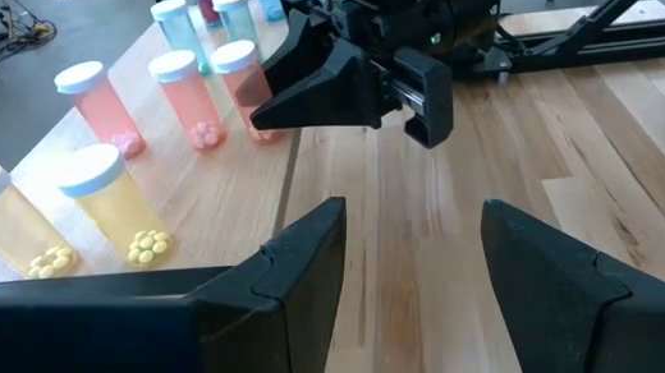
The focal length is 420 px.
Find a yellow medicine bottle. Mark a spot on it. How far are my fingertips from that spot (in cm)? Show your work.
Where the fingertips would meet: pixel (422, 219), depth ≈ 11.0 cm
Yellow medicine bottle: pixel (95, 182), depth ≈ 16.9 cm
Ahead = object depth - fingertip depth = 16.9 - 11.0 = 5.9 cm
Right of the fingertips ≈ -12.9 cm
Down from the fingertips ≈ -0.4 cm
Straight-line distance = sqrt(ahead^2 + right^2 + down^2) = sqrt(5.9^2 + (-12.9)^2 + (-0.4)^2) = 14.2 cm
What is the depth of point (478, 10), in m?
0.269
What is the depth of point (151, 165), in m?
0.266
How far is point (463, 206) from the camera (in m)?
0.399
